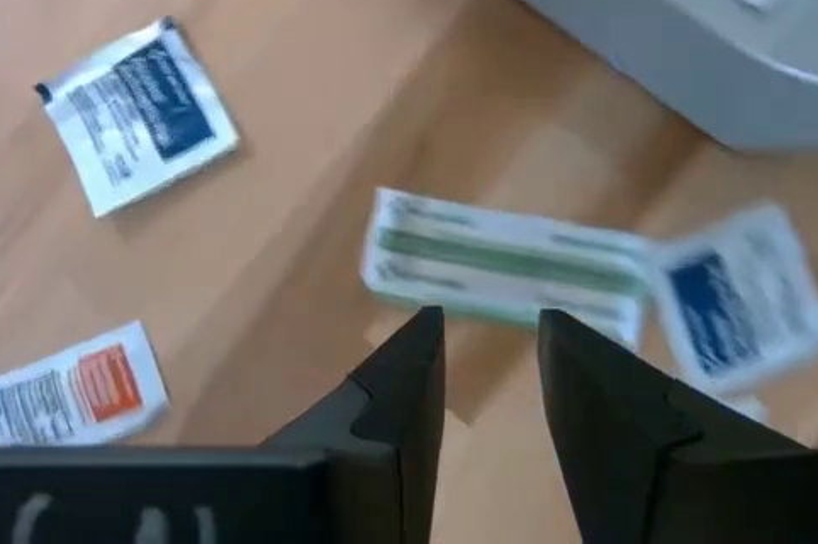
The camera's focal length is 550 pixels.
1. A tight bounding box around the blue-printed packet at <133, 105> must grow to also include the green-printed strip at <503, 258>. Which side edge has to be pushed outward, the right or left one?
Right
2. Which way could the blue-printed packet at <133, 105> slide in the image and risk hitting the green-printed strip, left or right?
Right
